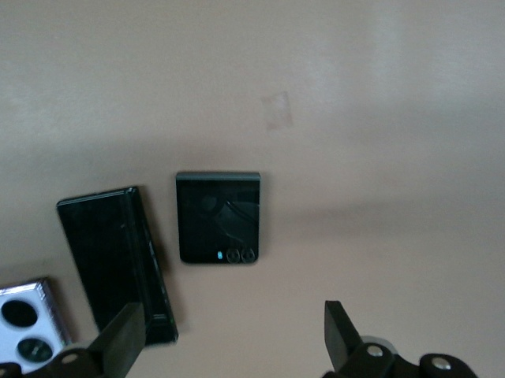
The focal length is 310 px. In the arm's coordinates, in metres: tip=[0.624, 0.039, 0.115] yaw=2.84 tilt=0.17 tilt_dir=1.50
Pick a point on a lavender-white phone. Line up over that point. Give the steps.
Lavender-white phone: pixel (28, 323)
Spot straight below the gripper: (237, 230)
Error right in the picture ≈ -0.197 m
Error up in the picture ≈ -0.082 m
Picture right, in the arm's axes = (cos(yaw), sin(yaw)) = (cos(2.84), sin(2.84)) = (-0.955, 0.297)
Picture up, in the arm's axes = (-sin(yaw), cos(yaw)) = (-0.297, -0.955)
Move = error right × picture right + error up × picture up = -0.197 × (-0.955, 0.297) + (-0.082) × (-0.297, -0.955) = (0.212, 0.020) m
New position = tip + move = (0.624, 0.039) + (0.212, 0.020) = (0.836, 0.059) m
Distance to move = √(0.212² + 0.020²) = 0.213 m
Lined up to begin with (within 0.02 m)? 0.213 ≥ 0.02, so no
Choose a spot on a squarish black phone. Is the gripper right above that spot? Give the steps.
Squarish black phone: pixel (218, 218)
Spot straight below the gripper: (237, 230)
Error right in the picture ≈ -0.016 m
Error up in the picture ≈ 0.012 m
Picture right, in the arm's axes = (cos(yaw), sin(yaw)) = (cos(2.84), sin(2.84)) = (-0.955, 0.297)
Picture up, in the arm's axes = (-sin(yaw), cos(yaw)) = (-0.297, -0.955)
Move = error right × picture right + error up × picture up = -0.016 × (-0.955, 0.297) + 0.012 × (-0.297, -0.955) = (0.012, -0.016) m
New position = tip + move = (0.624, 0.039) + (0.012, -0.016) = (0.636, 0.023) m
Distance to move = √(0.012² + (-0.016)²) = 0.02000 m
Lined up (within 0.02 m)? 0.02000 ≥ 0.02, so no
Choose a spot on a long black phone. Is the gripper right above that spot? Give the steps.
Long black phone: pixel (114, 264)
Spot straight below the gripper: (237, 230)
Error right in the picture ≈ -0.112 m
Error up in the picture ≈ -0.028 m
Picture right, in the arm's axes = (cos(yaw), sin(yaw)) = (cos(2.84), sin(2.84)) = (-0.955, 0.297)
Picture up, in the arm's axes = (-sin(yaw), cos(yaw)) = (-0.297, -0.955)
Move = error right × picture right + error up × picture up = -0.112 × (-0.955, 0.297) + (-0.028) × (-0.297, -0.955) = (0.115, -0.007) m
New position = tip + move = (0.624, 0.039) + (0.115, -0.007) = (0.739, 0.032) m
Distance to move = √(0.115² + (-0.007)²) = 0.115 m
Lined up (within 0.02 m)? 0.115 ≥ 0.02, so no
